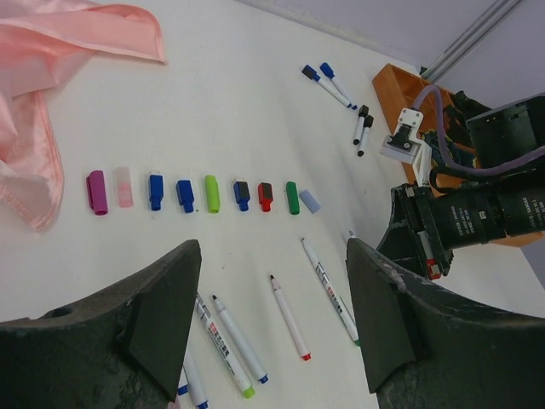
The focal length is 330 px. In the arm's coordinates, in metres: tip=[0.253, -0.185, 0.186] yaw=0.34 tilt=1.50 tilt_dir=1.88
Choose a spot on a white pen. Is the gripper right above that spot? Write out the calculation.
White pen: pixel (337, 302)
Going straight down, the gripper lands at: (174, 334)
Error right in the image ≈ 0.165 m
Error up in the image ≈ 0.050 m
Image right, in the arm's axes = (cos(yaw), sin(yaw)) = (cos(0.34), sin(0.34)) = (0.943, 0.333)
Image up, in the arm's axes = (-sin(yaw), cos(yaw)) = (-0.333, 0.943)
Move = error right × image right + error up × image up = 0.165 × (0.943, 0.333) + 0.050 × (-0.333, 0.943) = (0.139, 0.102) m
New position = tip + move = (0.253, -0.185) + (0.139, 0.102) = (0.392, -0.083) m
Distance to move = √(0.139² + 0.102²) = 0.172 m
Lined up (within 0.02 m)? 0.172 ≥ 0.02, so no
